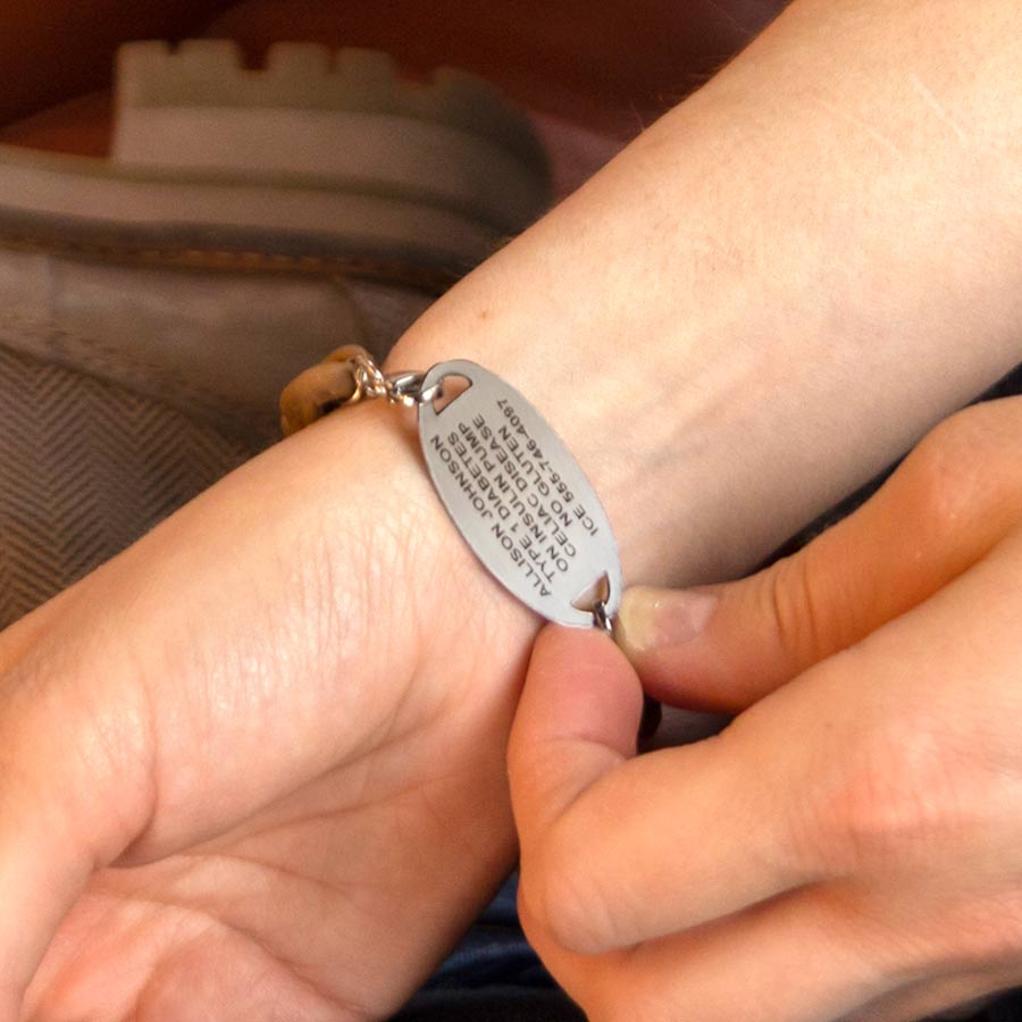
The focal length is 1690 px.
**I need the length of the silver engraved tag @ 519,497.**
Around 42 mm, longest side.

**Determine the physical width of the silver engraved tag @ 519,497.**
It measures about 18 mm.

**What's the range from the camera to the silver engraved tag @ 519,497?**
The silver engraved tag @ 519,497 sits about 232 mm away.

